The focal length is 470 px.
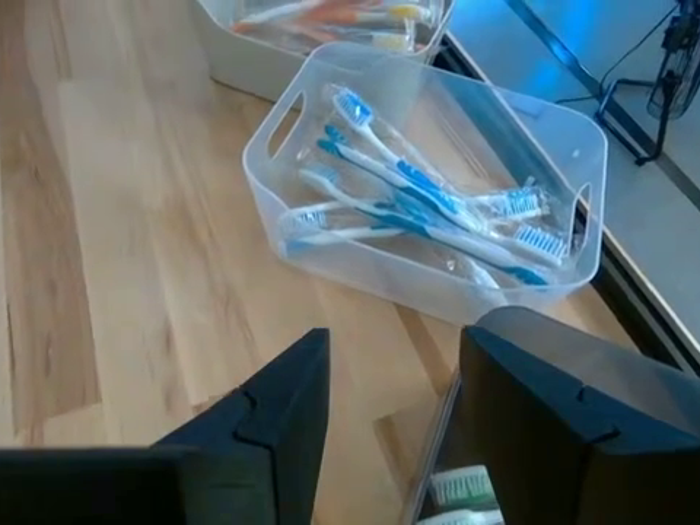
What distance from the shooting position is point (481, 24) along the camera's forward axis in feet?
6.658

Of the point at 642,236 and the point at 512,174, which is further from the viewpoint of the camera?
the point at 642,236

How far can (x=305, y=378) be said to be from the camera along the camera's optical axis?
78mm

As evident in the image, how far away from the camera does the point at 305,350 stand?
9.0cm

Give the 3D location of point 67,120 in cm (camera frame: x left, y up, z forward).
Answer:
(21.8, 11.0, 36.6)

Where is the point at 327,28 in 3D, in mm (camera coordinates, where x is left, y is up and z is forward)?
(18, 185, 373)

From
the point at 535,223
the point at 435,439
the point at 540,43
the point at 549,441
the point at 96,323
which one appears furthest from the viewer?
the point at 540,43

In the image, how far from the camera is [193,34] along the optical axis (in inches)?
17.16

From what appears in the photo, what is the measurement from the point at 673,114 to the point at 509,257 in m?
1.630

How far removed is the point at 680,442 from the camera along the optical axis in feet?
0.185

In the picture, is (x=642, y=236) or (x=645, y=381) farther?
(x=642, y=236)

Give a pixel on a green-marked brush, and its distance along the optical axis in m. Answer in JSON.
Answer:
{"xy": [457, 481], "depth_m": 0.231}

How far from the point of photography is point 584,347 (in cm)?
21.4

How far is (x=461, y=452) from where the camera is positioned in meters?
0.243

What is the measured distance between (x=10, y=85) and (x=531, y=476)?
1.522ft

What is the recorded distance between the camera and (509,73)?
6.068 ft

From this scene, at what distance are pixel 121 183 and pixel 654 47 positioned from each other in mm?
2426

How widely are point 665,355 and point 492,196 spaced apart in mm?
151
